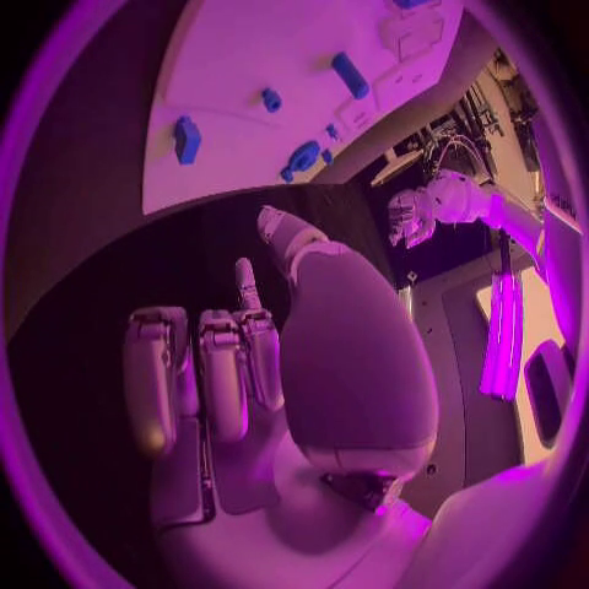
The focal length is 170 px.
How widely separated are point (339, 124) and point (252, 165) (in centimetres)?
15.6

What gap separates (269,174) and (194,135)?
0.616 feet

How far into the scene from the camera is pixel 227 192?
0.726 ft

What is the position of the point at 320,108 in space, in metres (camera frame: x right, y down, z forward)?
(0.039, -0.186, 0.156)

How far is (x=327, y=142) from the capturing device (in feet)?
0.839

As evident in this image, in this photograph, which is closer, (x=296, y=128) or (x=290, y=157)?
(x=296, y=128)

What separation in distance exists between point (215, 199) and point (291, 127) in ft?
0.439

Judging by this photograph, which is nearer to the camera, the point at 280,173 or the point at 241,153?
the point at 241,153

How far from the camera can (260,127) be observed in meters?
0.141

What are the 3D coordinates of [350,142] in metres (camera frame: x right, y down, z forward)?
(0.139, -0.276, 0.305)

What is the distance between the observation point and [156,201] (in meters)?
0.132

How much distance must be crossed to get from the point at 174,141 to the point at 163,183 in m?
0.042

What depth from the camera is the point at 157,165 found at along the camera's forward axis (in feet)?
0.324

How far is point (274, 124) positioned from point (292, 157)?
95 millimetres

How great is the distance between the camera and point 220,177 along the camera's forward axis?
0.585ft

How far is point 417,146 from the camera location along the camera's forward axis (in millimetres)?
1011

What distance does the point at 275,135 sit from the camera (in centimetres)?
16.8

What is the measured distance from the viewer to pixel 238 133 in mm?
132

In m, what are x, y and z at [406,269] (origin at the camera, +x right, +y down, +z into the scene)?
(1.950, -0.320, 2.343)

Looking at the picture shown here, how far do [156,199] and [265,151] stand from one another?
143 millimetres
